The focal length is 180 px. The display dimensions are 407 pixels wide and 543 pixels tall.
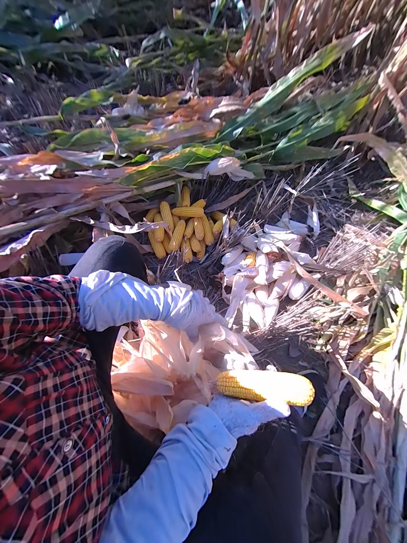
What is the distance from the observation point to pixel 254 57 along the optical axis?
127.0 cm

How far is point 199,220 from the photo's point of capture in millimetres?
941

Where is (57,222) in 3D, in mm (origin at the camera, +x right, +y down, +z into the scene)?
(-577, -195, 715)

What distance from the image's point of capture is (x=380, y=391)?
2.008 feet

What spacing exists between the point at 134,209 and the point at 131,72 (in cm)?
149.4

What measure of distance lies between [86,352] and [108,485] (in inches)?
8.34

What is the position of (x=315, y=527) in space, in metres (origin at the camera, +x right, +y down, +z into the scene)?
(0.310, 0.711, 0.501)

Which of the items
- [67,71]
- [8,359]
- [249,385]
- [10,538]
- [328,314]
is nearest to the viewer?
[10,538]

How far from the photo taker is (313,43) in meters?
1.53

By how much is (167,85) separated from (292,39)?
1046 mm

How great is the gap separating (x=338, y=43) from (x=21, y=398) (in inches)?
63.20

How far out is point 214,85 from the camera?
51.81 inches

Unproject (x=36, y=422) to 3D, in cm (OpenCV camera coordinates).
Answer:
(-19.2, 17.3, 20.8)

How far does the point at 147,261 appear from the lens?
0.91 metres

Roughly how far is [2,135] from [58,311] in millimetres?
1589

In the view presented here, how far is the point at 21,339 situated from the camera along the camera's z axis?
247 millimetres

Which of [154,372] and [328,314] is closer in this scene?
[154,372]

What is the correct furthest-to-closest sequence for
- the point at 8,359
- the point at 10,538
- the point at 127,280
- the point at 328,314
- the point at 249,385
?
the point at 328,314 > the point at 127,280 > the point at 249,385 > the point at 8,359 > the point at 10,538

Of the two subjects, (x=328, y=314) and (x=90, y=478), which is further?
(x=328, y=314)

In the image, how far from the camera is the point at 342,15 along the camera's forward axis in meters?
1.52

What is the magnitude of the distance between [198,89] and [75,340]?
1.78 meters

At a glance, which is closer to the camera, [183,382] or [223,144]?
[183,382]

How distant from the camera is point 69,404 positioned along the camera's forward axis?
249 millimetres
